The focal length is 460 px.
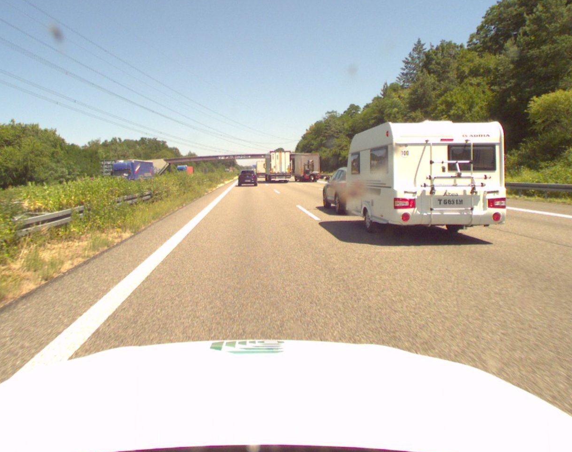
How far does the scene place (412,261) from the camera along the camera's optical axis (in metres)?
8.05

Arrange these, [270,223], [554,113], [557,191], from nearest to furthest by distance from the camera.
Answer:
[270,223] → [557,191] → [554,113]

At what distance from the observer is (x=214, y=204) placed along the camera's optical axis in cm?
2145

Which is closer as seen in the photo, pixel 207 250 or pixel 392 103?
pixel 207 250

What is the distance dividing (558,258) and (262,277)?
16.5ft

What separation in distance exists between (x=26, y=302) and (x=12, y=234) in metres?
2.19

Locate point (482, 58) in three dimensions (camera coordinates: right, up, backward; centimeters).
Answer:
(2020, 1737, -4819)

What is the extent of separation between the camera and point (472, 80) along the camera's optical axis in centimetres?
4618

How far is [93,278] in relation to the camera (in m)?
6.57

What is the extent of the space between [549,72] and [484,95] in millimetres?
6181

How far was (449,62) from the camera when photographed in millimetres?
51692

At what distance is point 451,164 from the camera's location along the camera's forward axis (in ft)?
27.4

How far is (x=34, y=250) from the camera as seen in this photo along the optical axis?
7317mm

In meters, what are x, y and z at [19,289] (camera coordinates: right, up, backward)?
(-3.48, -0.81, -5.74)

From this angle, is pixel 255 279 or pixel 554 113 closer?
pixel 255 279

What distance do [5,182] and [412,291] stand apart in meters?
66.8

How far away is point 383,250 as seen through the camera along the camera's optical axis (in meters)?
8.99

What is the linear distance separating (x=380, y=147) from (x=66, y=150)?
75.8 metres

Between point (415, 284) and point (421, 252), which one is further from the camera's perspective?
point (421, 252)

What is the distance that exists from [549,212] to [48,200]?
1541 centimetres

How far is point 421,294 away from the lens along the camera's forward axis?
5.84 m

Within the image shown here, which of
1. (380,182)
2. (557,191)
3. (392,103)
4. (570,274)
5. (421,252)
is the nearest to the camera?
(570,274)

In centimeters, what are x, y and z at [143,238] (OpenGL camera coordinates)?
(-339, -27, -1054)
